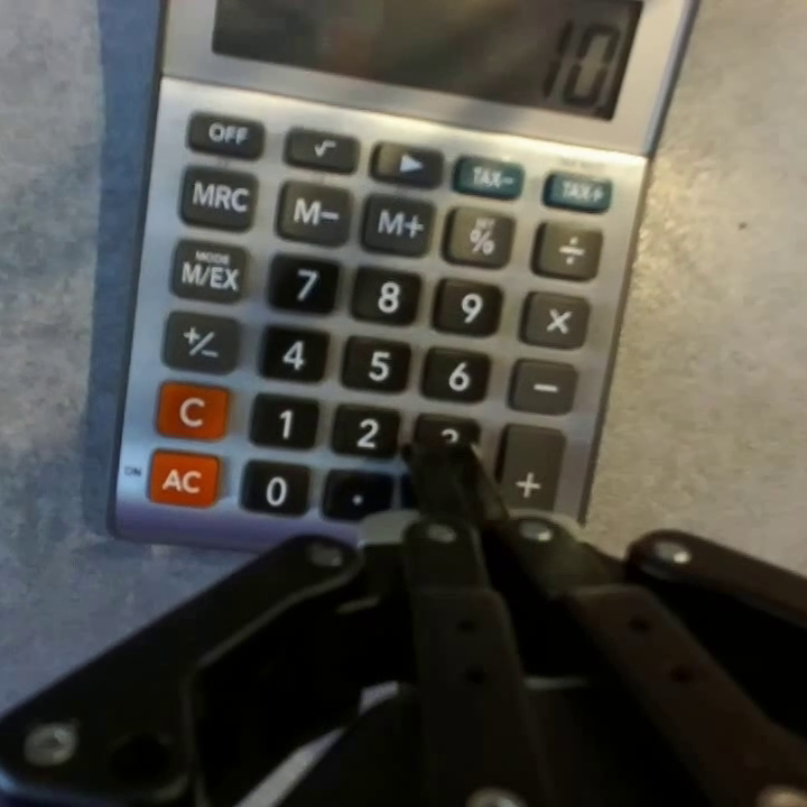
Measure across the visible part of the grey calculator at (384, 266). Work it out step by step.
Physical size ≈ 10.2 cm
Endpoints: (140, 238), (625, 295)
Size in the image = √((625 − 140)² + (295 − 238)²) = 488 px
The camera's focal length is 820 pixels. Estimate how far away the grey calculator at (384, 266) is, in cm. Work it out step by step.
Distance = focal length × physical size ÷ size in the image = 820 × 10.2 ÷ 488 = 17.1 cm
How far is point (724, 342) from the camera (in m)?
0.194
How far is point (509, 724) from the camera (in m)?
0.079
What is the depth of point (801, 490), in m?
0.200
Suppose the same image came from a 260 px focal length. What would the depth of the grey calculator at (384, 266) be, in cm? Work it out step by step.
Distance = focal length × physical size ÷ size in the image = 260 × 10.2 ÷ 488 = 5.4 cm
